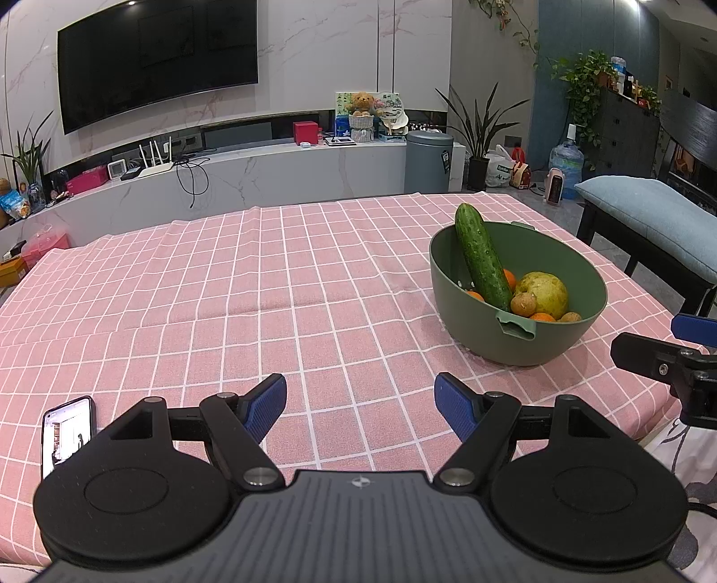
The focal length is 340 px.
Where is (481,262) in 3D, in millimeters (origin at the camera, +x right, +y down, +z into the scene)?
(126, -40, 330)

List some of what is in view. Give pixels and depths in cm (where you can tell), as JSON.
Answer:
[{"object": "bowl", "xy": [538, 341], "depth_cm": 24.3}, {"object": "phone", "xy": [67, 433]}, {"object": "cucumber", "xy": [482, 256], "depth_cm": 33.1}, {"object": "pear", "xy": [542, 294], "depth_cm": 30.8}]

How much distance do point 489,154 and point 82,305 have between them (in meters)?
2.31

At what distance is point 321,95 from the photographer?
1632 mm

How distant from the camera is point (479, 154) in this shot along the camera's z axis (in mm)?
1909

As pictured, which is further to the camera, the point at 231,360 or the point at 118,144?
the point at 118,144

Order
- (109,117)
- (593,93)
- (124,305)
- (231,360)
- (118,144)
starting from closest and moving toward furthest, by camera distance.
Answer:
1. (231,360)
2. (124,305)
3. (109,117)
4. (118,144)
5. (593,93)

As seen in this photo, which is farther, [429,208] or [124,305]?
[429,208]

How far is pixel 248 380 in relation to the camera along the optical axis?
286mm

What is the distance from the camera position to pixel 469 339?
11.44 inches

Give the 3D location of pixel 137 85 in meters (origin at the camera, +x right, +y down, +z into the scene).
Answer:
(-1.179, -1.136, 1.191)

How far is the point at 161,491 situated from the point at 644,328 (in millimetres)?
514

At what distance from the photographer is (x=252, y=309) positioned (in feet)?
1.21

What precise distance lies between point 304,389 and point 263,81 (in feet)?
5.98

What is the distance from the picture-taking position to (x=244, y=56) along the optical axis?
1307 mm

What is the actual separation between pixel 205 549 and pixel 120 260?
59.8cm

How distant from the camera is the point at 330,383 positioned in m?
0.29

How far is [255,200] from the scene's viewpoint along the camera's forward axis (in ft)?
5.39
